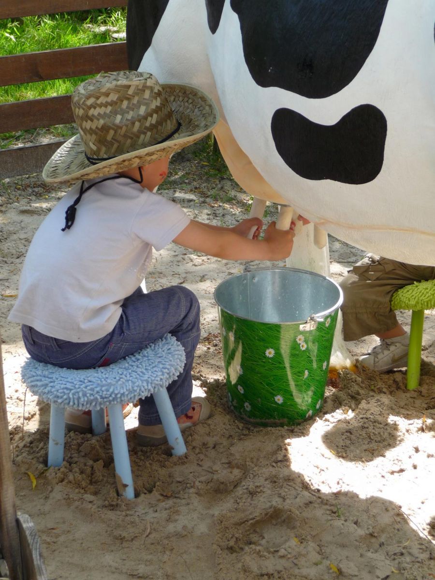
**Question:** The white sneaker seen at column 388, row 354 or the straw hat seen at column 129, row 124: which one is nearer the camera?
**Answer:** The straw hat.

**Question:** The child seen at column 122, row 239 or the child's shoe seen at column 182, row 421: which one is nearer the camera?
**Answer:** The child.

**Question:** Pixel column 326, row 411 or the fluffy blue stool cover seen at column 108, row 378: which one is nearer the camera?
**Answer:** The fluffy blue stool cover seen at column 108, row 378.

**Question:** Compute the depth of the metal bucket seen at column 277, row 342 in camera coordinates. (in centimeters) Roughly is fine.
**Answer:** Roughly 208 cm.

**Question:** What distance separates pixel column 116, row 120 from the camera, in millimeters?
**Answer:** Roughly 1841 mm.

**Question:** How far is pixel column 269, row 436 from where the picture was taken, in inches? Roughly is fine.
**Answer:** Roughly 84 in.

